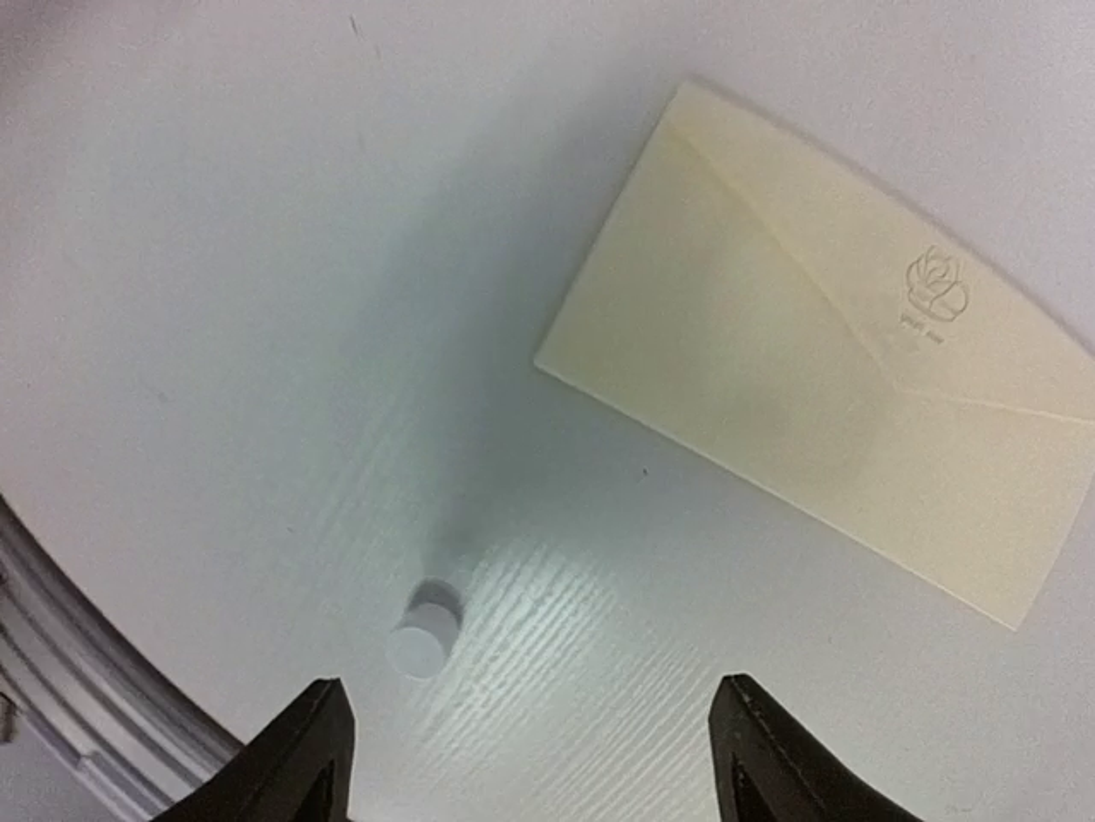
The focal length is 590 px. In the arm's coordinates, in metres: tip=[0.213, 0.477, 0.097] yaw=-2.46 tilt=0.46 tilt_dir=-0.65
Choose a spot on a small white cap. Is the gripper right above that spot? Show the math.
Small white cap: at (425, 629)
Spot straight below the gripper: (566, 569)
Offset right in the image ≈ -0.044 m
Offset up in the image ≈ -0.017 m
Image right, in the arm's axes = (cos(yaw), sin(yaw)) = (cos(-2.46), sin(-2.46)) = (-0.777, -0.630)
Image up, in the arm's axes = (-sin(yaw), cos(yaw)) = (0.630, -0.777)
Move = offset right * image right + offset up * image up = -0.044 * (-0.777, -0.630) + (-0.017) * (0.630, -0.777) = (0.023, 0.041) m
Goal = tip + move = (0.213, 0.477) + (0.023, 0.041) = (0.236, 0.518) m
Distance to move = sqrt(0.023^2 + 0.041^2) = 0.047 m
Lined up (within 0.02 m)? 0.047 >= 0.02, so no
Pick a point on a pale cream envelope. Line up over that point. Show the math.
Pale cream envelope: at (822, 343)
Spot straight below the gripper: (566, 569)
Offset right in the image ≈ 0.085 m
Offset up in the image ≈ 0.071 m
Image right, in the arm's axes = (cos(yaw), sin(yaw)) = (cos(-2.46), sin(-2.46)) = (-0.777, -0.630)
Image up, in the arm's axes = (-sin(yaw), cos(yaw)) = (0.630, -0.777)
Move = offset right * image right + offset up * image up = 0.085 * (-0.777, -0.630) + 0.071 * (0.630, -0.777) = (-0.021, -0.109) m
Goal = tip + move = (0.213, 0.477) + (-0.021, -0.109) = (0.192, 0.368) m
Distance to move = sqrt((-0.021)^2 + (-0.109)^2) = 0.111 m
Lined up before the move (within 0.02 m)? 0.111 >= 0.02, so no
